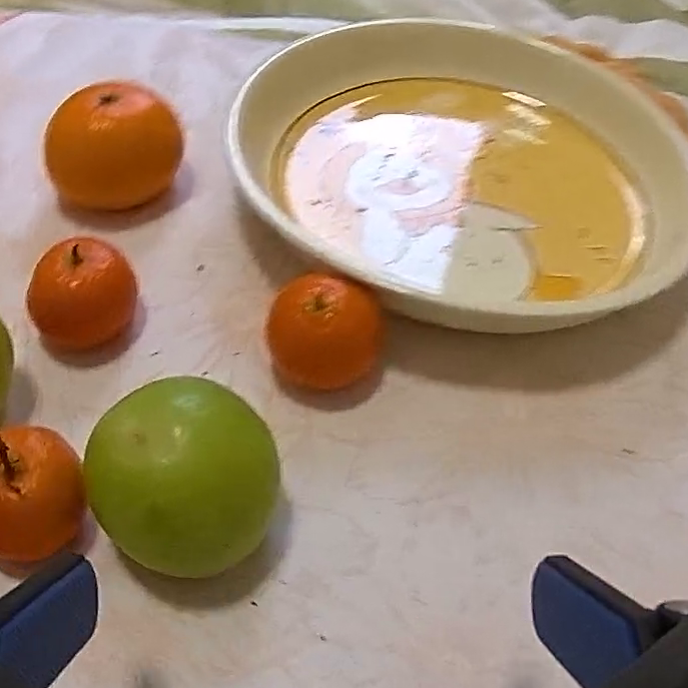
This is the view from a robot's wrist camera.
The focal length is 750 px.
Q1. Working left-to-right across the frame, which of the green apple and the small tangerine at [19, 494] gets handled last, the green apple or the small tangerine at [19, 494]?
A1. The green apple

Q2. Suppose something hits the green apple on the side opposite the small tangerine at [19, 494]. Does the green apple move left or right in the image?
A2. Left

